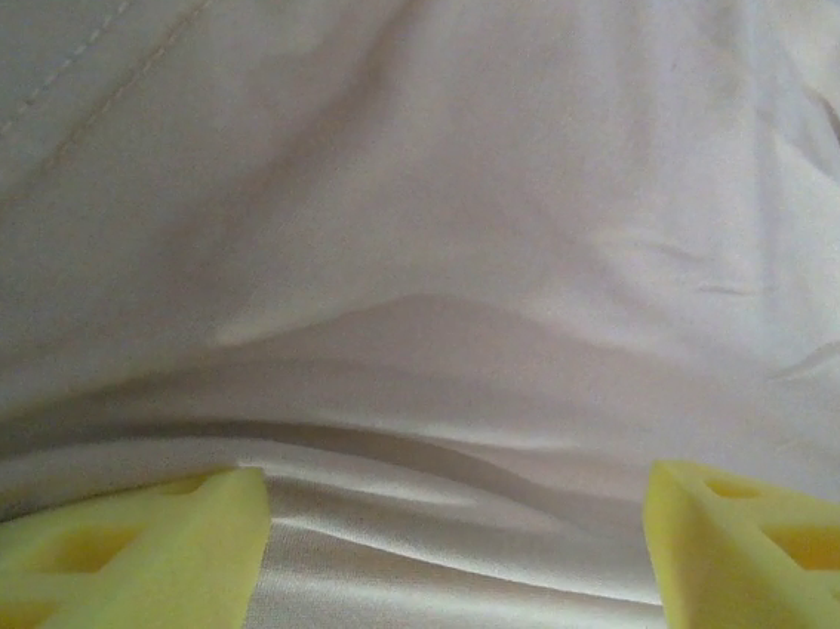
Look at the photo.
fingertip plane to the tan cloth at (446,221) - 1.4 inches
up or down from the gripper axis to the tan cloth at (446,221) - up
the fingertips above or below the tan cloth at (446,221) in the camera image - below
